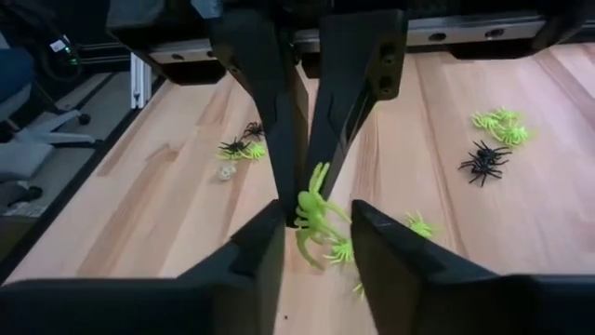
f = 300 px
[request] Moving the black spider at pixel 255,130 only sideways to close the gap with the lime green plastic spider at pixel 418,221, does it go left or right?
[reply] Right
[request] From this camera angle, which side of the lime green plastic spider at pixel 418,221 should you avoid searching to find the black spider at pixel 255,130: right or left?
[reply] Right
